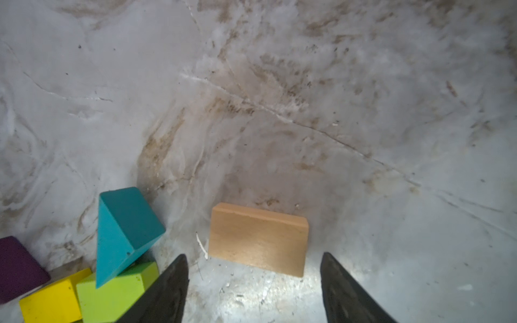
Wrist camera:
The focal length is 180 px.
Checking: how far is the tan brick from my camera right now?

4.2 in.

